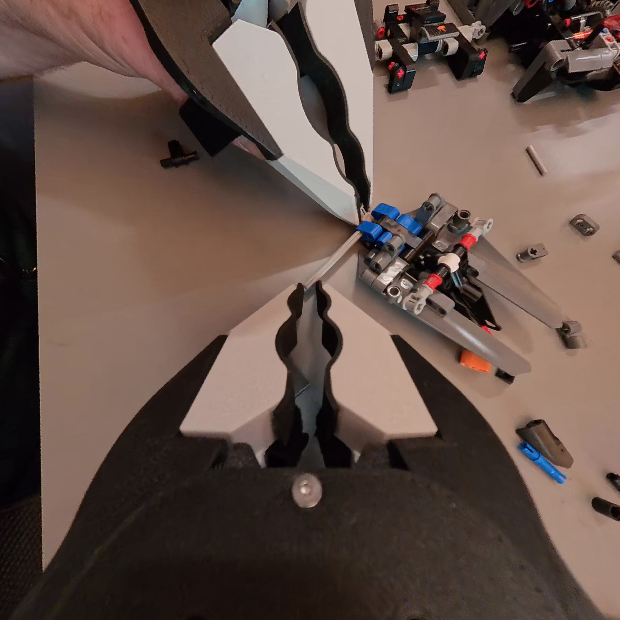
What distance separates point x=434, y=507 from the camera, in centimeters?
Around 4.7 centimeters

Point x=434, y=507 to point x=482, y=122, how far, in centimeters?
Around 25.0 centimeters

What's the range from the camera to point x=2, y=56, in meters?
Around 0.141 meters

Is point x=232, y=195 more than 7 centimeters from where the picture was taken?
Yes

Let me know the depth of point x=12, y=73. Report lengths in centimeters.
Around 15.7 centimeters

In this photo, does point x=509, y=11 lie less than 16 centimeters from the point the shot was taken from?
No

